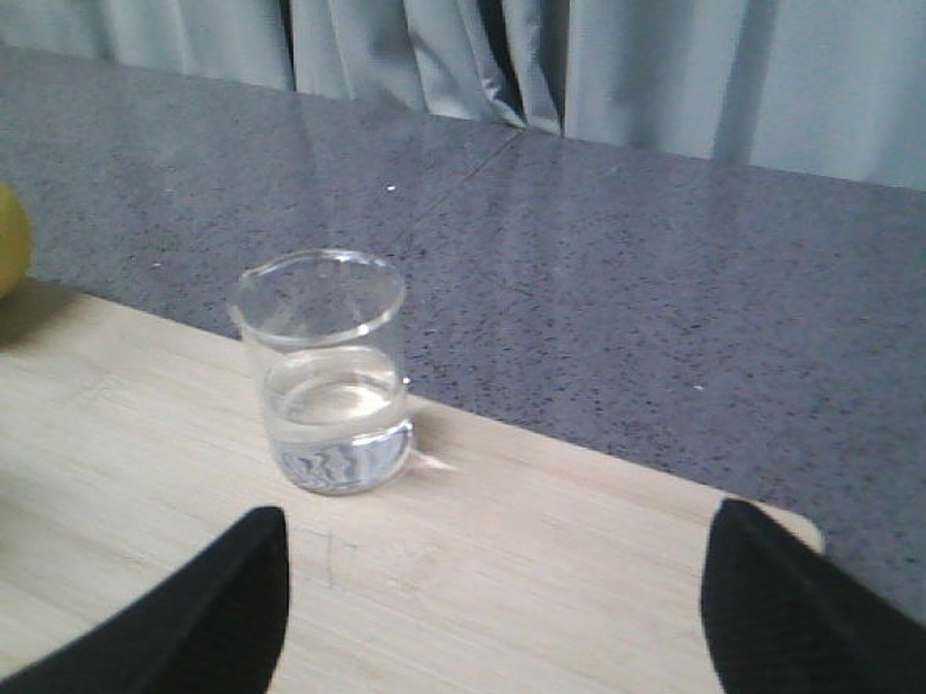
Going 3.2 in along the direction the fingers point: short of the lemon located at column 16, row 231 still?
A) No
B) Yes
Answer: B
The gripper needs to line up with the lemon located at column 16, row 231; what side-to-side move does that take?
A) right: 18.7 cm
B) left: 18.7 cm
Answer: B
